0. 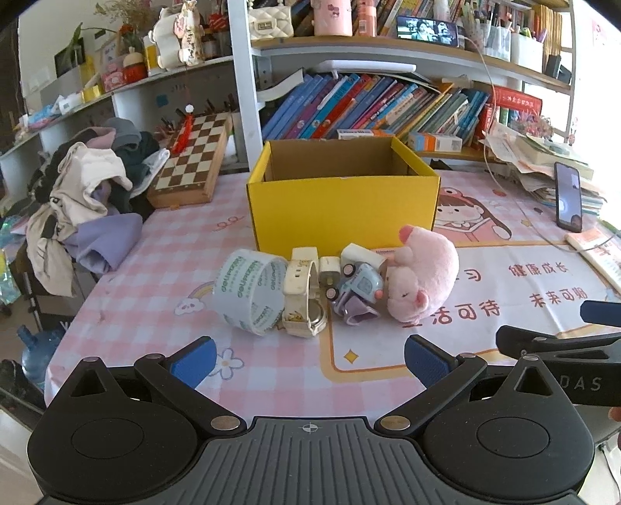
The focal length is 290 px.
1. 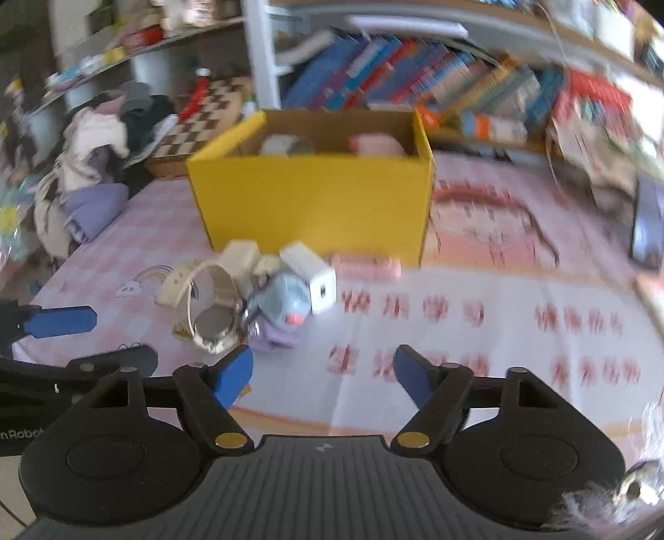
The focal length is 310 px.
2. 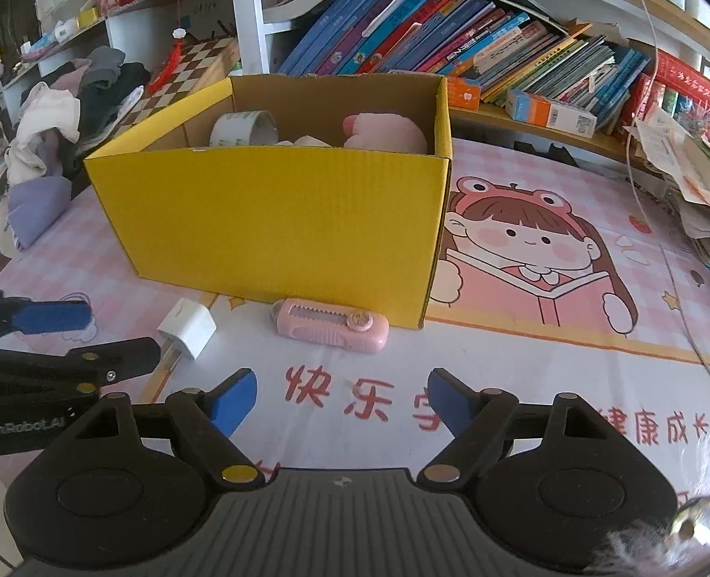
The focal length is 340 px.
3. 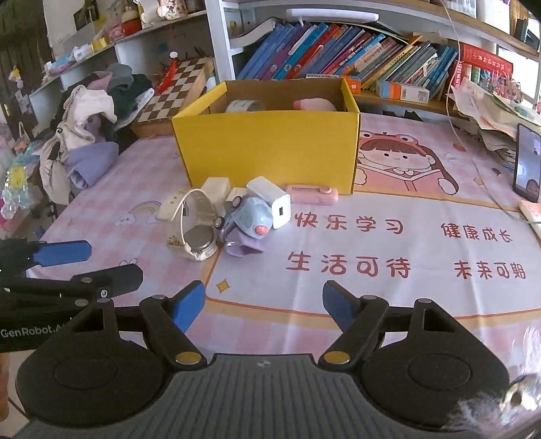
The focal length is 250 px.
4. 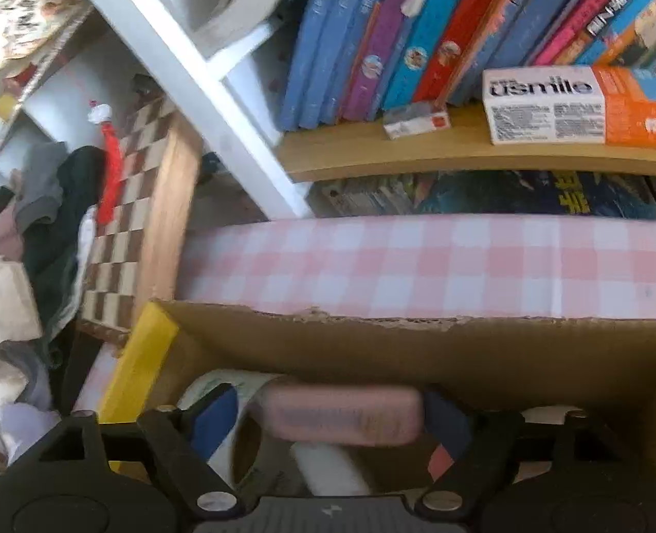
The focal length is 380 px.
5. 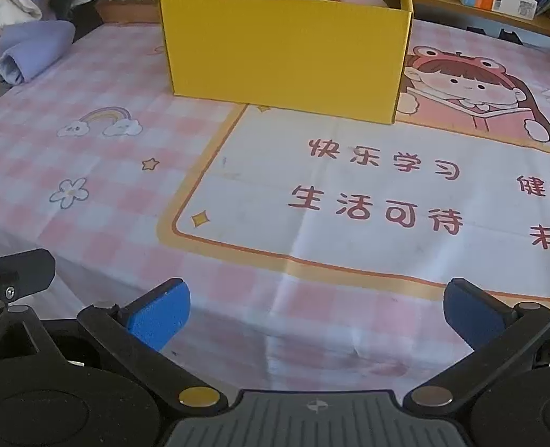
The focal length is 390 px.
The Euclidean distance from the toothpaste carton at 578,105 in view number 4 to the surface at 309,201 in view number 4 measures 27 centimetres.
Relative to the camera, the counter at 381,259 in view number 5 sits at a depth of 26 centimetres.
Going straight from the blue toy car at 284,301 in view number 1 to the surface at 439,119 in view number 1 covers 54 centimetres.
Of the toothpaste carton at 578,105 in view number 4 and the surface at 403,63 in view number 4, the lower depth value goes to the toothpaste carton at 578,105 in view number 4.
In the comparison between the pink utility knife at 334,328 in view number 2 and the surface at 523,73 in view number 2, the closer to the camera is the pink utility knife at 334,328 in view number 2.
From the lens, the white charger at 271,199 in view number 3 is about 27 centimetres away.
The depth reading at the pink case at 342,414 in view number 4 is 12 centimetres.
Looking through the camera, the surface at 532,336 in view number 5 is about 7 centimetres away.
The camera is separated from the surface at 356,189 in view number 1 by 26 centimetres.
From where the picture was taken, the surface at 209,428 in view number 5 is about 5 centimetres away.
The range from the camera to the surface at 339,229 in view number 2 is 17 centimetres.
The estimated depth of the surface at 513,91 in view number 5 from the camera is 43 centimetres.
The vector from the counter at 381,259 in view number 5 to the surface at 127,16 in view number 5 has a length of 58 centimetres.
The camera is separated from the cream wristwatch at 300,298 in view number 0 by 25 centimetres.
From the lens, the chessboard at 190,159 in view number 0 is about 57 centimetres away.
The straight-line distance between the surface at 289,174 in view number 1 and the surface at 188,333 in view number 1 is 16 centimetres.
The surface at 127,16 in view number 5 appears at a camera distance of 57 centimetres.
